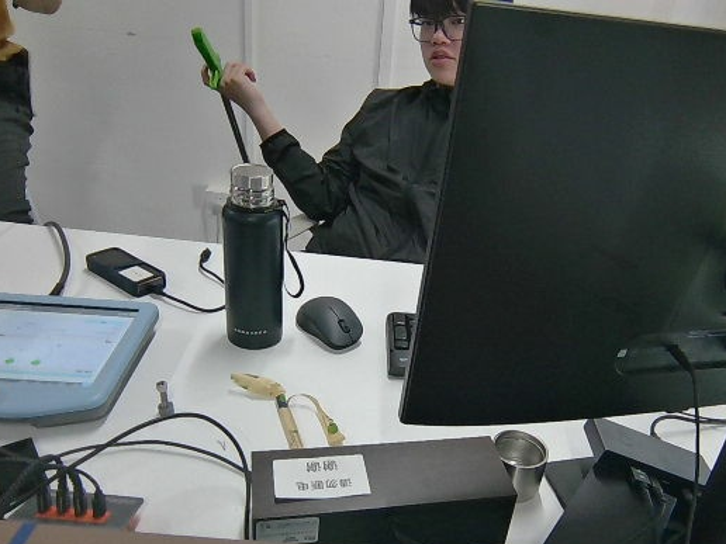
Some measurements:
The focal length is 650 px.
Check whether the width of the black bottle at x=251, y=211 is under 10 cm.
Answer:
yes
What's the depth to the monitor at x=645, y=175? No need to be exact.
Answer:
approx. 44 cm
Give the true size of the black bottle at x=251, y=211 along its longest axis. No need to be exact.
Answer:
approx. 23 cm
